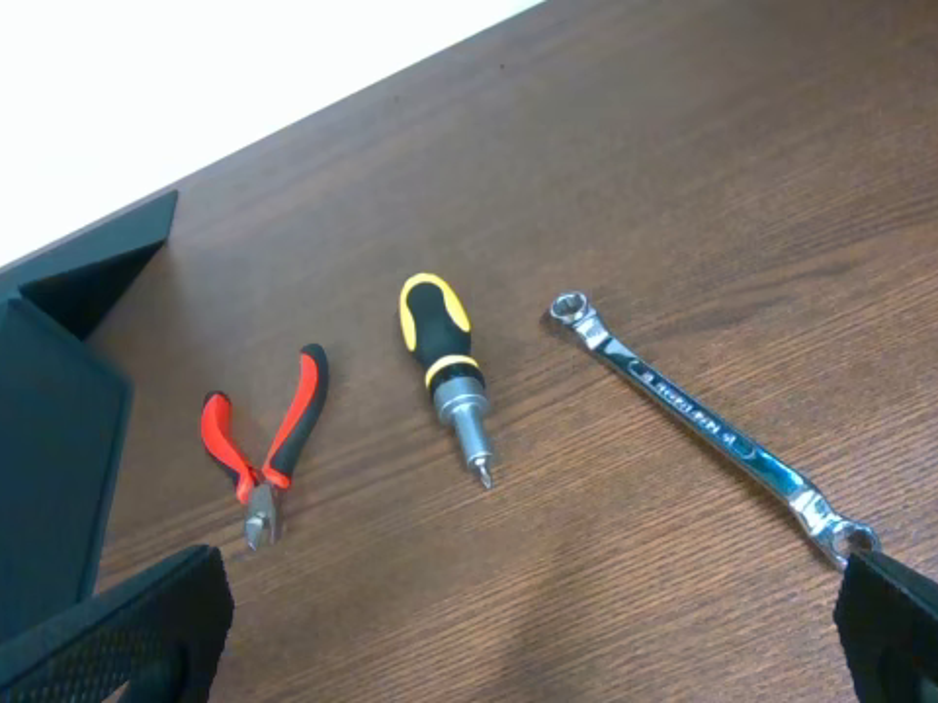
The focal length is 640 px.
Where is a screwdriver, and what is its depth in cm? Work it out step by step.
Location: (434, 323)
Edges: (431, 391), (479, 369)
Span in the image = √((479 - 431)² + (391 - 369)²) = 53 px
Real span ≈ 2.3 cm
Distance = focal length · real span / span in the image = 640 · 2.3 / 53 = 27.8 cm
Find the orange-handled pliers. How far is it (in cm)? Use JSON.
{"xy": [260, 485], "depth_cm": 28.7}
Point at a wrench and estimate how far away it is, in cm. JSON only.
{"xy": [839, 536], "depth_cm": 20.0}
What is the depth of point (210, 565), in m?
0.091
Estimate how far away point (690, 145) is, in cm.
36.3
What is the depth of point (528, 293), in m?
0.325
